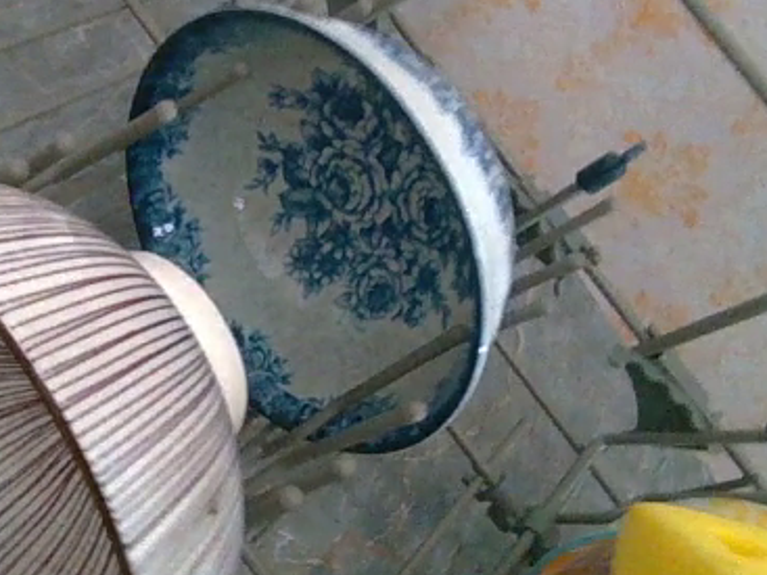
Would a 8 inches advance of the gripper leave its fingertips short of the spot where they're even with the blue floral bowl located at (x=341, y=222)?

nope

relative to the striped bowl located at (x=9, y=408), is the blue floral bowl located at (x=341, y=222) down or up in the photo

up

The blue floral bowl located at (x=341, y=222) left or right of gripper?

right

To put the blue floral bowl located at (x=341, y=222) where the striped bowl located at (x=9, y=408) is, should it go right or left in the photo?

left

